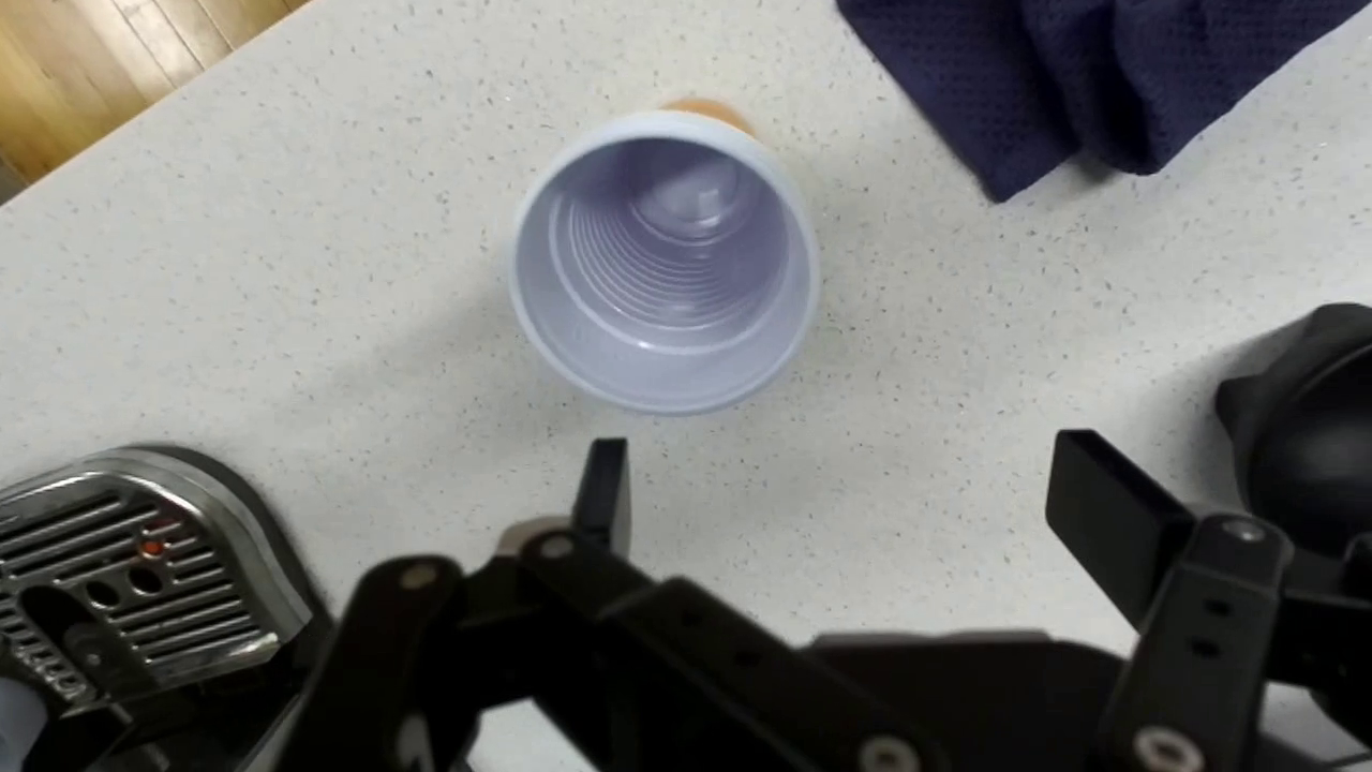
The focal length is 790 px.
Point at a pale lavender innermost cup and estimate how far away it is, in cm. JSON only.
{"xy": [671, 288], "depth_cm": 30.5}
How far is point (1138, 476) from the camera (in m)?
0.13
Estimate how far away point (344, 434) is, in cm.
42.6
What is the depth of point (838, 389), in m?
0.39
